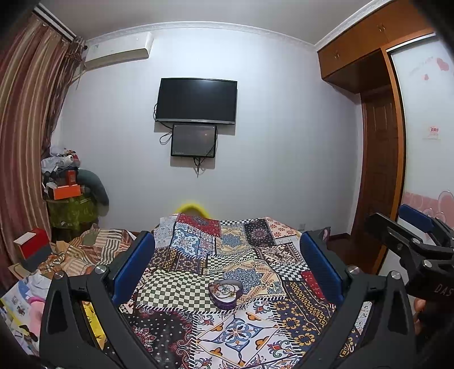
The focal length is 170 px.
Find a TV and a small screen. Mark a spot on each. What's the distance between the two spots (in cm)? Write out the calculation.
TV: pixel (196, 100), depth ≈ 145.0 cm
Small screen: pixel (194, 141), depth ≈ 149.7 cm
Offset across the image ≈ 37.8 cm
Depth offset = 149.7 − 145.0 = 4.7 cm
Total distance = √(offset across the image² + depth offset²) = √(37.8² + 4.7²) = 38.1 cm
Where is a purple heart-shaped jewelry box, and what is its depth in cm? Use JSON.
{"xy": [226, 292], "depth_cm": 42.6}
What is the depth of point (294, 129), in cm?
168.4
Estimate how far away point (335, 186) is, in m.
1.864
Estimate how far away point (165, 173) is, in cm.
157.5
